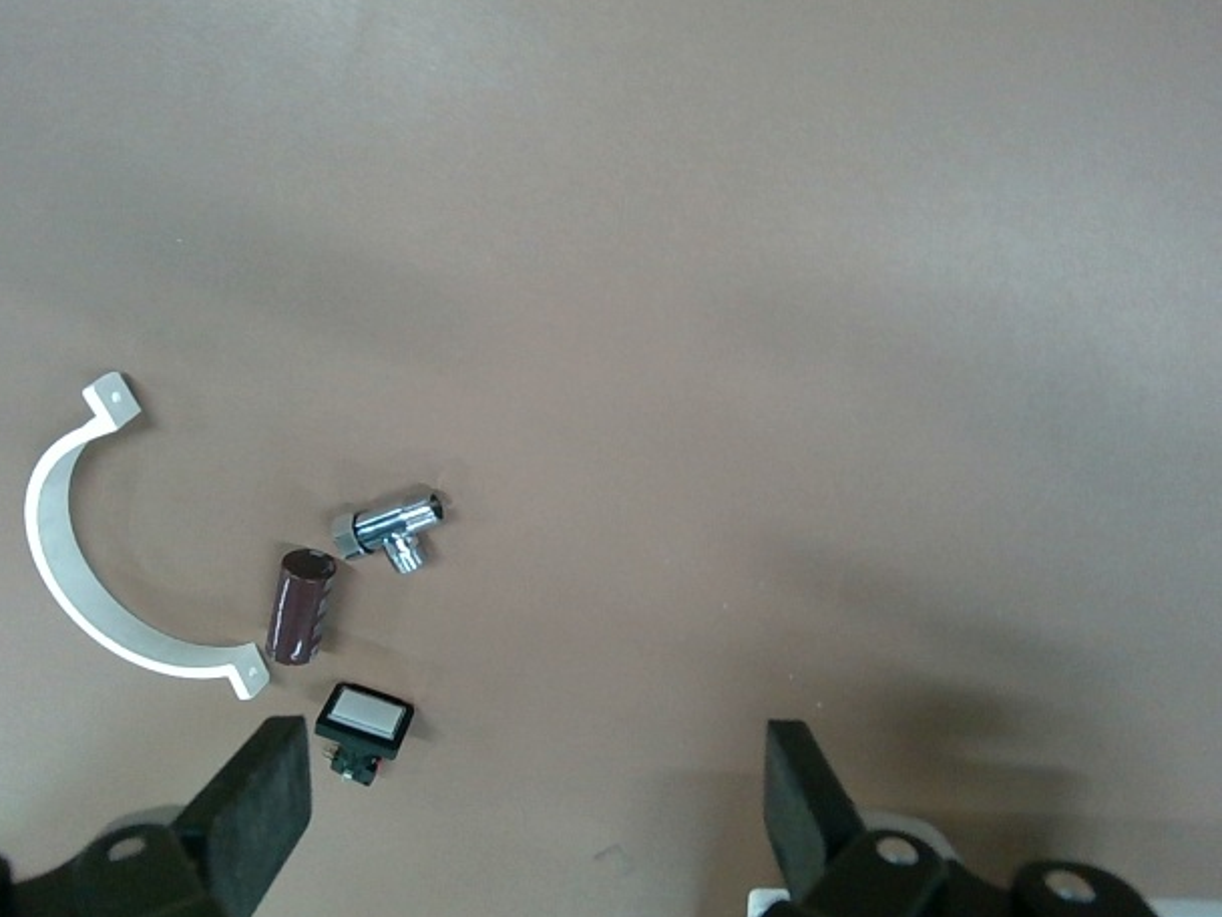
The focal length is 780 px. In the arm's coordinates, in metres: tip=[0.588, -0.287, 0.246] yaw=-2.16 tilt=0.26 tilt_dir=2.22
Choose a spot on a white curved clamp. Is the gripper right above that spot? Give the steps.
White curved clamp: at (55, 539)
Going straight down, the gripper lands at: (605, 431)
Offset right in the image: about -0.316 m
Offset up in the image: about -0.065 m
Image right, in the arm's axes = (cos(yaw), sin(yaw)) = (cos(-2.16), sin(-2.16)) = (-0.556, -0.831)
Image up, in the arm's axes = (-sin(yaw), cos(yaw)) = (0.831, -0.556)
Move = offset right * image right + offset up * image up = -0.316 * (-0.556, -0.831) + (-0.065) * (0.831, -0.556) = (0.122, 0.299) m
Goal = tip + move = (0.588, -0.287) + (0.122, 0.299) = (0.710, 0.012) m
Length of the move = sqrt(0.122^2 + 0.299^2) = 0.323 m
Lined up (within 0.02 m)? 0.323 >= 0.02, so no
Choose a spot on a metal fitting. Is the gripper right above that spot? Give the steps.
Metal fitting: at (398, 527)
Going straight down, the gripper lands at: (605, 431)
Offset right in the image: about -0.109 m
Offset up in the image: about -0.050 m
Image right, in the arm's axes = (cos(yaw), sin(yaw)) = (cos(-2.16), sin(-2.16)) = (-0.556, -0.831)
Image up, in the arm's axes = (-sin(yaw), cos(yaw)) = (0.831, -0.556)
Move = offset right * image right + offset up * image up = -0.109 * (-0.556, -0.831) + (-0.050) * (0.831, -0.556) = (0.019, 0.118) m
Goal = tip + move = (0.588, -0.287) + (0.019, 0.118) = (0.607, -0.169) m
Length of the move = sqrt(0.019^2 + 0.118^2) = 0.120 m
Lined up (within 0.02 m)? 0.120 >= 0.02, so no
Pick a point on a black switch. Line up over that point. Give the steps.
Black switch: at (366, 722)
Going straight down, the gripper lands at: (605, 431)
Offset right in the image: about -0.140 m
Offset up in the image: about -0.173 m
Image right, in the arm's axes = (cos(yaw), sin(yaw)) = (cos(-2.16), sin(-2.16)) = (-0.556, -0.831)
Image up, in the arm's axes = (-sin(yaw), cos(yaw)) = (0.831, -0.556)
Move = offset right * image right + offset up * image up = -0.140 * (-0.556, -0.831) + (-0.173) * (0.831, -0.556) = (-0.066, 0.213) m
Goal = tip + move = (0.588, -0.287) + (-0.066, 0.213) = (0.522, -0.074) m
Length of the move = sqrt((-0.066)^2 + 0.213^2) = 0.223 m
Lined up already (within 0.02 m)? 0.223 >= 0.02, so no
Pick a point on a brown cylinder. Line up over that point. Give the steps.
Brown cylinder: at (298, 608)
Going straight down, the gripper lands at: (605, 431)
Offset right in the image: about -0.169 m
Offset up in the image: about -0.096 m
Image right, in the arm's axes = (cos(yaw), sin(yaw)) = (cos(-2.16), sin(-2.16)) = (-0.556, -0.831)
Image up, in the arm's axes = (-sin(yaw), cos(yaw)) = (0.831, -0.556)
Move = offset right * image right + offset up * image up = -0.169 * (-0.556, -0.831) + (-0.096) * (0.831, -0.556) = (0.014, 0.194) m
Goal = tip + move = (0.588, -0.287) + (0.014, 0.194) = (0.602, -0.093) m
Length of the move = sqrt(0.014^2 + 0.194^2) = 0.195 m
Lined up already (within 0.02 m)? 0.195 >= 0.02, so no
